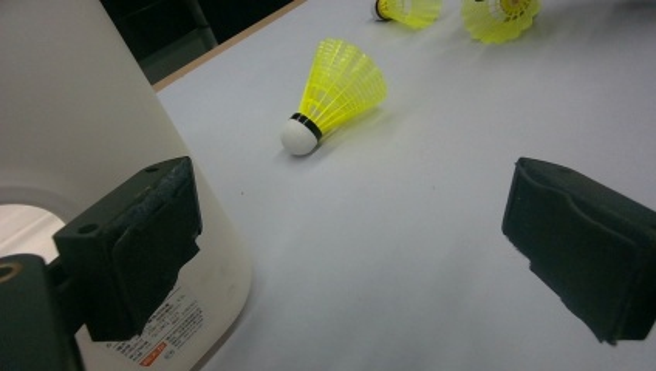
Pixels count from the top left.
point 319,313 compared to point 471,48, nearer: Point 319,313
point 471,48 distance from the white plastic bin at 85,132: 31.8 cm
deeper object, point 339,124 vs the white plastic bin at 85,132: Point 339,124
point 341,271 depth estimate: 16.9 cm
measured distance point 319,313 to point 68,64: 13.1 cm
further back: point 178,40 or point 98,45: Point 178,40
